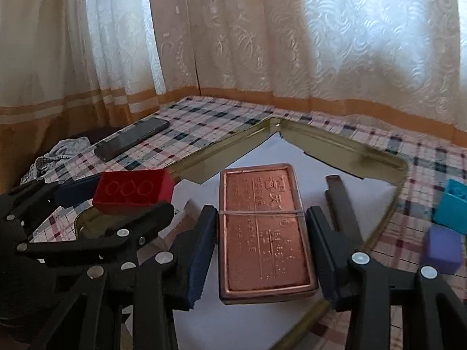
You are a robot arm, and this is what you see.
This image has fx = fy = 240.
What's the actual width across the copper-coloured tin at (265,256)? (in mm) Reply in plain English.
Answer:
A gripper closing on the copper-coloured tin at (265,256) needs an opening of about 40 mm.
Give me the range from the camera to the purple cube at (443,242). (in mm) Reply in plain English.
Answer:
Along the camera's viewing axis, the purple cube at (443,242) is 157 mm out.
How far off is the copper-coloured tin at (265,256) from whoever took this picture? (in mm) Reply in plain English.
Answer:
From the lens, the copper-coloured tin at (265,256) is about 97 mm away.
